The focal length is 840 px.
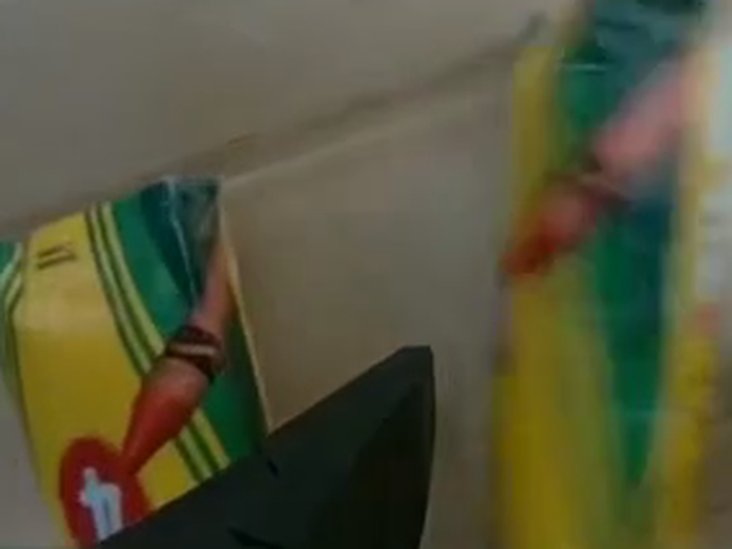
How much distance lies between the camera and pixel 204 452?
0.325 ft

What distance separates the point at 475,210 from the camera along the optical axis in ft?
0.35

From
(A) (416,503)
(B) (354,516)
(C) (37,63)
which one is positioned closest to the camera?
(B) (354,516)

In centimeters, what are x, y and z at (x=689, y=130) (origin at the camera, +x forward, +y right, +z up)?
(8.0, 3.3, 1.5)

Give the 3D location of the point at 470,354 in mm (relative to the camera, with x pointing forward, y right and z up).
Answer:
(108, 14, -10)

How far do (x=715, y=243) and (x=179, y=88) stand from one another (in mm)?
72

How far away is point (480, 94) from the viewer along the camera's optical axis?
10.3cm

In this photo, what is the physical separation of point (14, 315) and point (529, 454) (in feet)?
0.20

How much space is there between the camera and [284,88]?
0.360ft

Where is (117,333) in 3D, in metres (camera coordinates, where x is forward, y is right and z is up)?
(0.101, -0.027, -0.006)

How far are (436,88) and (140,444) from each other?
0.05 m

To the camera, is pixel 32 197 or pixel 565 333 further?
pixel 32 197

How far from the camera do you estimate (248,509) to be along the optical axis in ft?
0.22

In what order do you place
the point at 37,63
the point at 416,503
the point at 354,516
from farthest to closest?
the point at 37,63
the point at 416,503
the point at 354,516

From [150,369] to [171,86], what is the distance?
0.124 feet

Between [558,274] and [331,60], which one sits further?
[331,60]

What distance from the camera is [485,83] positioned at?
103 millimetres

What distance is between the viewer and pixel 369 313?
0.11 meters

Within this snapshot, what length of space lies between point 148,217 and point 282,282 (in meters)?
0.02

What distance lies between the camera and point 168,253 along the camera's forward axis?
0.327 feet

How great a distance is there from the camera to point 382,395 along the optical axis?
0.09 meters
